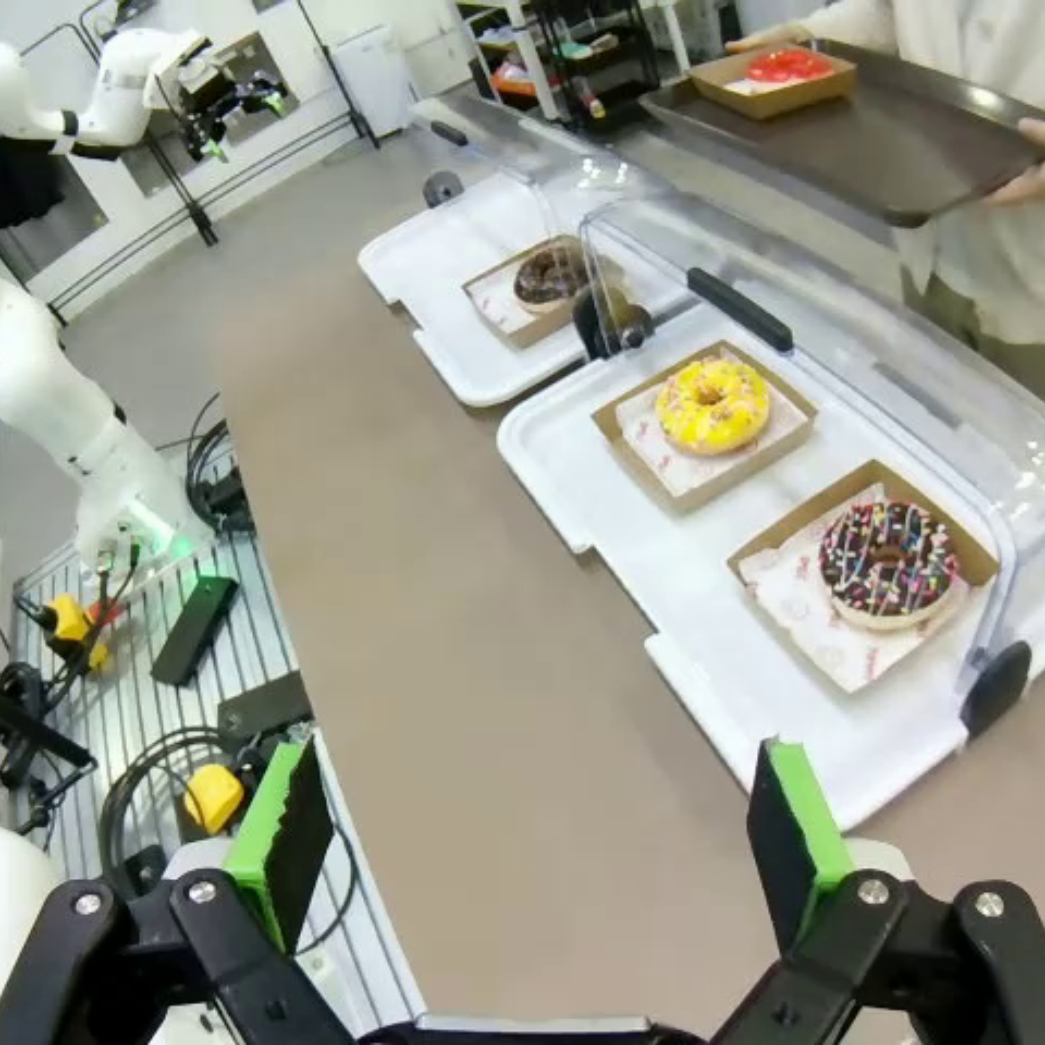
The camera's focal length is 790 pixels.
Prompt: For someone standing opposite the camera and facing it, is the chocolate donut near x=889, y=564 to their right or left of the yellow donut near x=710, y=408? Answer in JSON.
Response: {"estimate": "left"}

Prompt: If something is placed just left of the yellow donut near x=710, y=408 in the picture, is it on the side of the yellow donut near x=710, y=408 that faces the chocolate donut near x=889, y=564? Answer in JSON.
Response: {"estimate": "no"}

